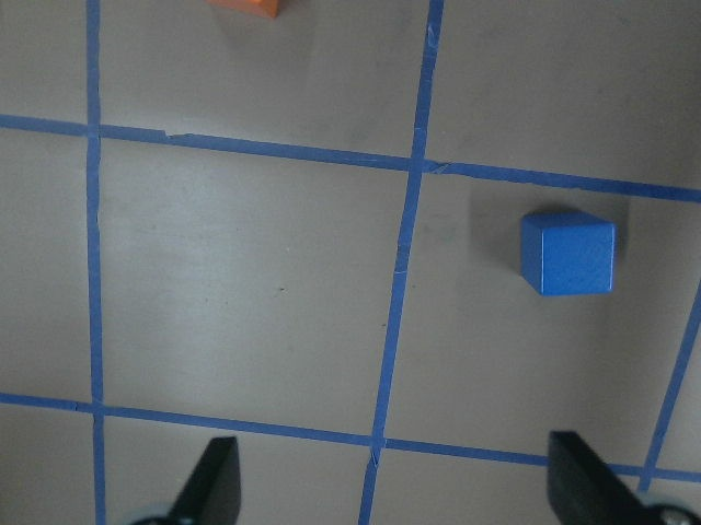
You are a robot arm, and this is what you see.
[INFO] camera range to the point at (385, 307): 41 centimeters.
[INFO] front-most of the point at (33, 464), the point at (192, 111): The point at (192, 111).
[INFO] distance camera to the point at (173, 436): 45 centimeters.
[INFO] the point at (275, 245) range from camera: 40 centimeters.
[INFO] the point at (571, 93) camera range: 37 centimeters.
